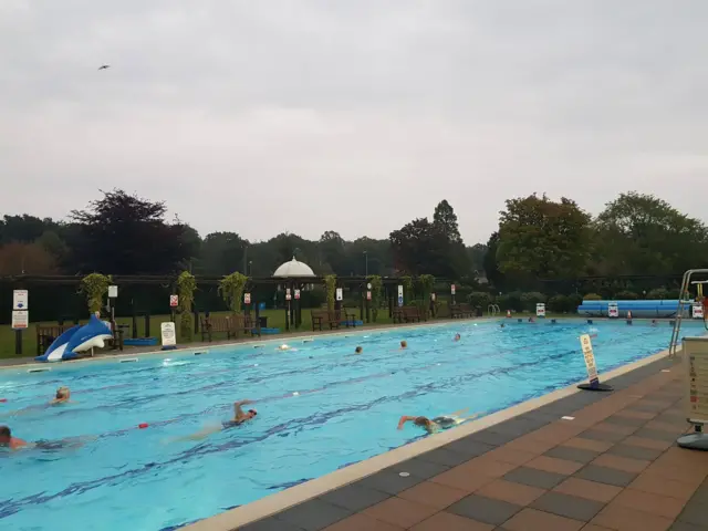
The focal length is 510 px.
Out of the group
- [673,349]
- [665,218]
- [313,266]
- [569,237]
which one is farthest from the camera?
[313,266]

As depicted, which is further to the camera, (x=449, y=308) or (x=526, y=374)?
(x=449, y=308)

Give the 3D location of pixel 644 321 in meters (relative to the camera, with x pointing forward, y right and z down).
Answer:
(24.33, 13.87, 2.67)

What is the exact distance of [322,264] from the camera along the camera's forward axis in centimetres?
7450

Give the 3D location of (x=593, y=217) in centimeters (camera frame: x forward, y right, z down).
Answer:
(4725, 2221, -446)

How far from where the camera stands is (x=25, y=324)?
13711mm

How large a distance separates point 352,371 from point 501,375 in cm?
362

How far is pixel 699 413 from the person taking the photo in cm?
488

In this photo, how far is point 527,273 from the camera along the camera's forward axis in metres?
37.5

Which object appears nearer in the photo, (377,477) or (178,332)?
(377,477)

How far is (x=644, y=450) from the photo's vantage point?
4820 millimetres

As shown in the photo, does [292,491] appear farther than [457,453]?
No

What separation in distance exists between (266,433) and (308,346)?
31.8ft

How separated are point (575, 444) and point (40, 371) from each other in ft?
39.5

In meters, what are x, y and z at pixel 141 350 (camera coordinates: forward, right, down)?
(15.16, -6.34, 2.52)

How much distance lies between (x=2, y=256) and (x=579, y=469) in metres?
49.2

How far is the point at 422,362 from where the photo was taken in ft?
46.6

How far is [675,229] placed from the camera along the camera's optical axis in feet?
138

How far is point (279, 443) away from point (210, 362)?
7578 millimetres

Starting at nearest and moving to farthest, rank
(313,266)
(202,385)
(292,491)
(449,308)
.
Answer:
(292,491) < (202,385) < (449,308) < (313,266)

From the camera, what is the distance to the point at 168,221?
41562mm

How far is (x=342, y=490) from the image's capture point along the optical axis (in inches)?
153

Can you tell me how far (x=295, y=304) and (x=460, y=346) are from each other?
9.70 metres
